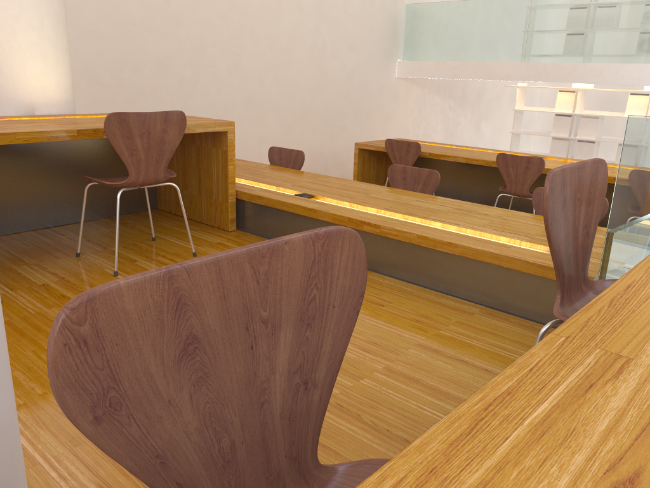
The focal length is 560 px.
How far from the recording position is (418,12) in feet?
25.7

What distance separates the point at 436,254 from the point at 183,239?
4.54ft

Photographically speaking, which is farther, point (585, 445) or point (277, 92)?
point (277, 92)

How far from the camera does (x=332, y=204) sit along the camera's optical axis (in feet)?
9.40

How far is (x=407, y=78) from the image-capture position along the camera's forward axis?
837 centimetres

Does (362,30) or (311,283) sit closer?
(311,283)

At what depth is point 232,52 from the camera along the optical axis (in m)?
5.94

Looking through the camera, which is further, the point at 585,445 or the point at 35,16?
the point at 35,16

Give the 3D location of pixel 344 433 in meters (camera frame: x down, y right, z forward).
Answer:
(0.48, 0.05, 1.42)

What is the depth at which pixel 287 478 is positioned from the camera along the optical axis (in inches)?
25.4

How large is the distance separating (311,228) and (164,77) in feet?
11.0

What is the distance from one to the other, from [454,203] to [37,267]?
2060 mm

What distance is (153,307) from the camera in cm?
50

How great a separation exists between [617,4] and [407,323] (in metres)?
5.83

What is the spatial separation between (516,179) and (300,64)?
335 cm

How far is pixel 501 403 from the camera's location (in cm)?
47

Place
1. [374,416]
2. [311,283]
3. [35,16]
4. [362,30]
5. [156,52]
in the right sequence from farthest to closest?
[362,30], [156,52], [35,16], [374,416], [311,283]

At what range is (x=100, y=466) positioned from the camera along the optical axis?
127 cm

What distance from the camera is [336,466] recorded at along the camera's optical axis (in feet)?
2.31

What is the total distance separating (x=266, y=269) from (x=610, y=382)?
35 centimetres

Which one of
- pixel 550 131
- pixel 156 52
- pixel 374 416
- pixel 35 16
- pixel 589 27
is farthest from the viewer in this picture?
pixel 550 131

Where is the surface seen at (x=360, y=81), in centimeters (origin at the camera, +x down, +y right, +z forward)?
(-219, 48, 759)

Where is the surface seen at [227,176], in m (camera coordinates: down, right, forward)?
(-0.37, -0.53, 3.07)
